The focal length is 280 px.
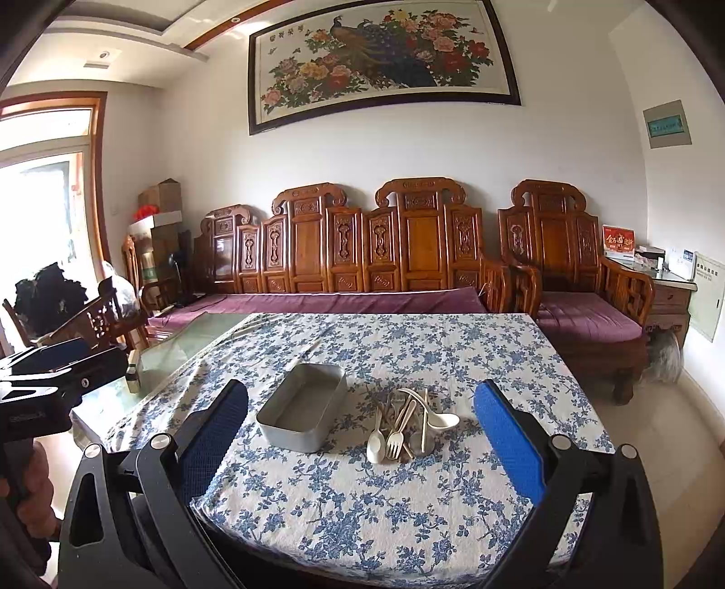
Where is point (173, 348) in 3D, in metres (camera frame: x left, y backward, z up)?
(0.677, -0.838, -0.154)

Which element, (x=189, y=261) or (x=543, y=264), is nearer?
(x=543, y=264)

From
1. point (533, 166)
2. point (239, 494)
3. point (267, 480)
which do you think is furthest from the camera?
point (533, 166)

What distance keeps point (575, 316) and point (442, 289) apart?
0.757 m

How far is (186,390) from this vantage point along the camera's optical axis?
1.918 ft

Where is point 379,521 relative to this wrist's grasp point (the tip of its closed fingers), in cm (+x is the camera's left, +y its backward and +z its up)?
(-2.4, -16.5, -25.4)

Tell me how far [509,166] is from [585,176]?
1.805 feet

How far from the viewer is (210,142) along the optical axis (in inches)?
67.21

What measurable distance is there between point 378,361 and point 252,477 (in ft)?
1.374

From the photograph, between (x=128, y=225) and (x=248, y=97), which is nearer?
(x=248, y=97)

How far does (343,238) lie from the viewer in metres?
1.642

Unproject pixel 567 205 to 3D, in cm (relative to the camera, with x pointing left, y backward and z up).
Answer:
(-122.9, -125.0, 59.6)

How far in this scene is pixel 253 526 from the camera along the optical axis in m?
0.281

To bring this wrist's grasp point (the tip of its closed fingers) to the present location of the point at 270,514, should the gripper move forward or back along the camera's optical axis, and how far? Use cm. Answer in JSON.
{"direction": "forward", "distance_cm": 17.5}

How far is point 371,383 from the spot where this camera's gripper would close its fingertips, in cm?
50.0

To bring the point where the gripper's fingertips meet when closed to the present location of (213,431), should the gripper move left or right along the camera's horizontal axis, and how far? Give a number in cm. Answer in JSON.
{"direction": "left", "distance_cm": 5.4}

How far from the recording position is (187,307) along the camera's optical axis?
1.644 metres

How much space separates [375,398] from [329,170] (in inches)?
58.94

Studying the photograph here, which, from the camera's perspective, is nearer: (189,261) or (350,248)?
(350,248)

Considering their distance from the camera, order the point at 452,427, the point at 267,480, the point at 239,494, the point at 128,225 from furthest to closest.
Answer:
the point at 128,225
the point at 452,427
the point at 267,480
the point at 239,494

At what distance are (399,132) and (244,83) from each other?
1306 mm

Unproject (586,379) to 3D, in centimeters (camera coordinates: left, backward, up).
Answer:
(-94.3, -85.3, -30.9)

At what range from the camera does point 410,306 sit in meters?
1.330

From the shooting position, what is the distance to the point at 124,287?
1.537 meters

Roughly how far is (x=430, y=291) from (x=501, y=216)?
0.613m

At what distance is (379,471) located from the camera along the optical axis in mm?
381

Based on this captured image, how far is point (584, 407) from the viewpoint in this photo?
0.407 m
